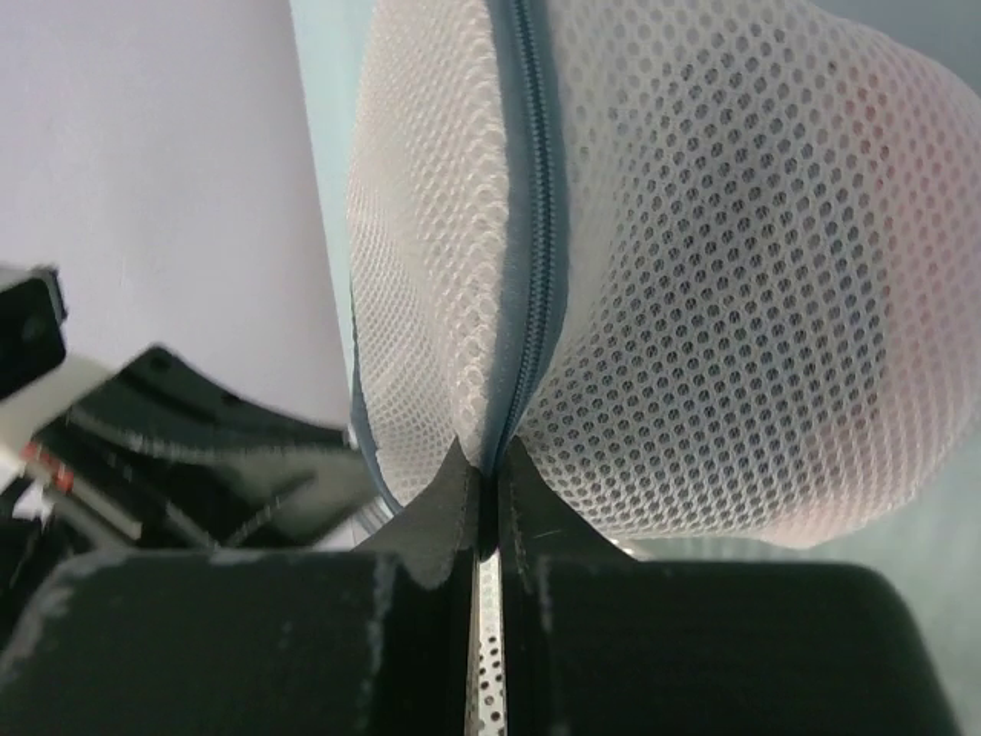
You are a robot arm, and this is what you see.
How far forward along the gripper's pointing direction does the zip at (529, 54) sit relative to the gripper's fingertips? Round it.
3 centimetres
Sideways adjustment for the zip at (529, 54)? Round it.
Right 1 centimetre
